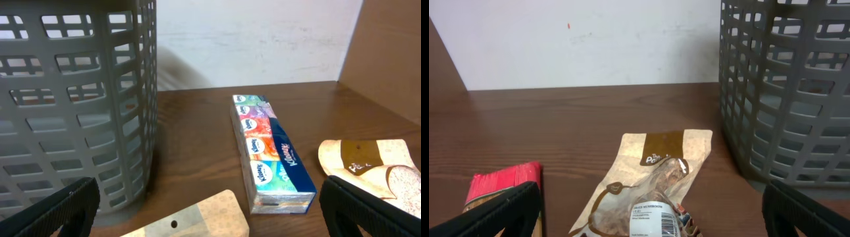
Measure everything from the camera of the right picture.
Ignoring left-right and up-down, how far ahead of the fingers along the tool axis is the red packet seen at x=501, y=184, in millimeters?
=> Approximately 142 mm.
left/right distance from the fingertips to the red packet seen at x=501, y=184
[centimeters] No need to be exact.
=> Best guess: 18 cm left.
